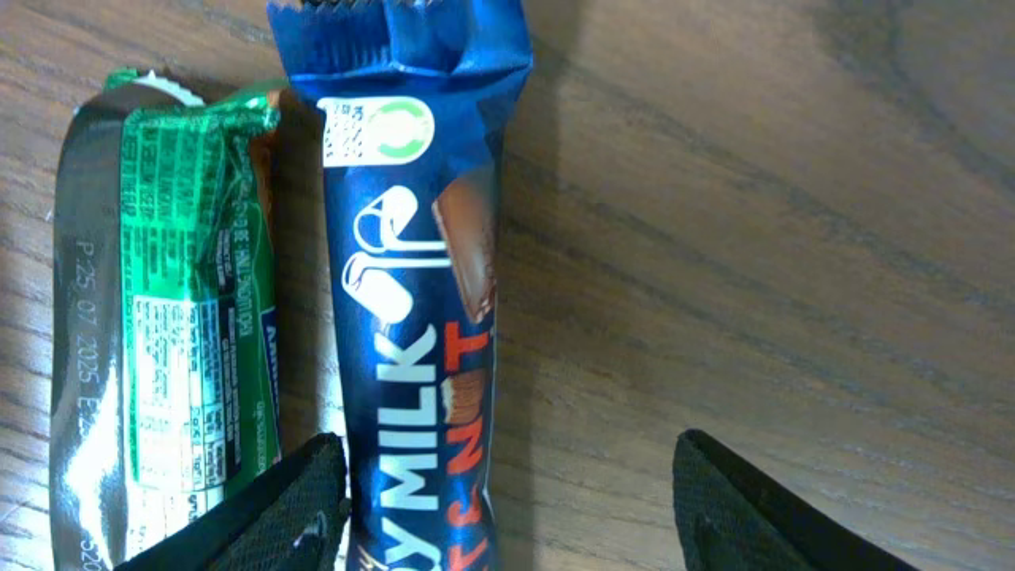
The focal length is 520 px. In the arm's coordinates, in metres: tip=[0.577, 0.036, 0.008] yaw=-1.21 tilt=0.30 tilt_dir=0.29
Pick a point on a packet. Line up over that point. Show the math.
Packet: at (164, 441)
Spot straight below the gripper: (500, 437)
Gap right in the image: about -0.056 m
Gap up in the image: about 0.009 m
Image right, in the arm's axes = (cos(yaw), sin(yaw)) = (cos(-1.21), sin(-1.21)) = (0.353, -0.936)
Image up, in the arm's axes = (-sin(yaw), cos(yaw)) = (0.936, 0.353)
Move = gap right * image right + gap up * image up = -0.056 * (0.353, -0.936) + 0.009 * (0.936, 0.353) = (-0.011, 0.056) m
Goal = tip + move = (0.577, 0.036) + (-0.011, 0.056) = (0.566, 0.092) m
Distance to move = sqrt((-0.011)^2 + 0.056^2) = 0.057 m
Lined up before moving (within 0.02 m)? 0.057 >= 0.02, so no
